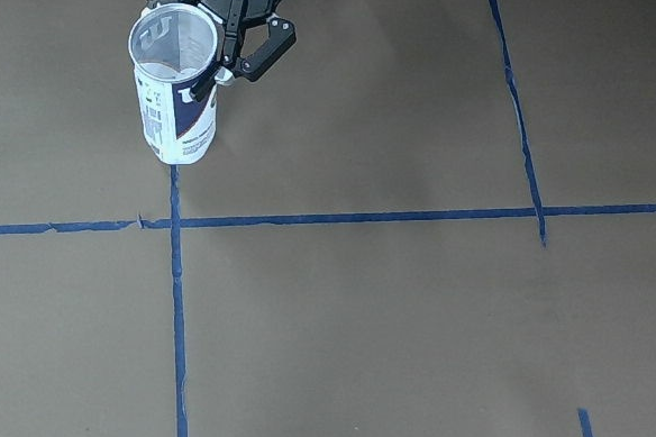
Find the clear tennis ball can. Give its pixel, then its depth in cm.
(172, 44), 74.1 cm
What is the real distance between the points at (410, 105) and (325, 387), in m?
0.337
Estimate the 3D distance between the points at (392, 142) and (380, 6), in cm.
18.4
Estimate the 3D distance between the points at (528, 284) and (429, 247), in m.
0.108
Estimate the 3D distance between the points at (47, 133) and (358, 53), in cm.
37.6
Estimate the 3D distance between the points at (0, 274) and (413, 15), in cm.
57.1
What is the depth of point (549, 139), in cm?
89.3
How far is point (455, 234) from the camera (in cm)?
84.5
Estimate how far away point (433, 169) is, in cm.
87.7
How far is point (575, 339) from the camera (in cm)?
80.5
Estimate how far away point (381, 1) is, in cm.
96.5
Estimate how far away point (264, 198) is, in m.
0.850
